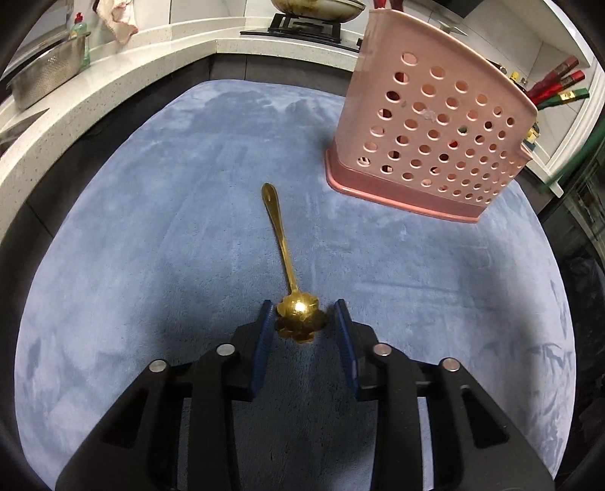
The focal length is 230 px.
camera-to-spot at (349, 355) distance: 8 cm.
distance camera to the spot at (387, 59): 9 cm.
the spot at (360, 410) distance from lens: 10 cm.
